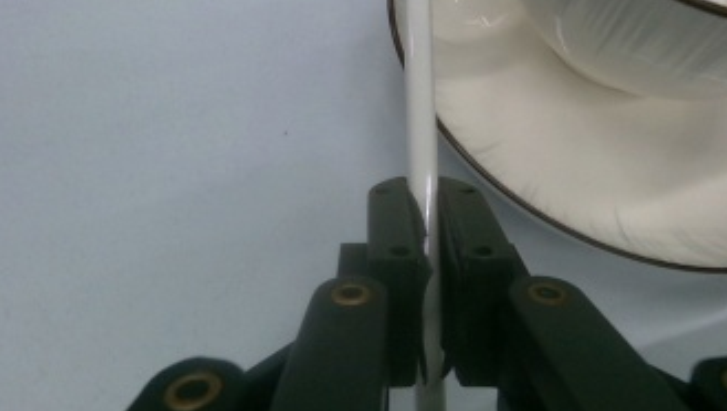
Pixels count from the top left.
Input: is the surface at (191, 91) closer than 40 centimetres to the camera
Output: yes
Input: Could you check which is nearer to the camera, the surface at (18, 109) or the thin white chopstick at (416, 89)?
Output: the thin white chopstick at (416, 89)
Input: Depth estimate for the surface at (515, 270), please. [cm] No need to be exact. Don't use digits.
Output: eight centimetres
Input: How far from the camera would you say the surface at (96, 279) is? [cm] No need to be exact. Don't use digits.
Output: fifteen centimetres
Input: Tell me how far into the scene the surface at (626, 184) sits, measured from the camera. [cm] No need to be exact. Don't use digits.
Output: sixteen centimetres
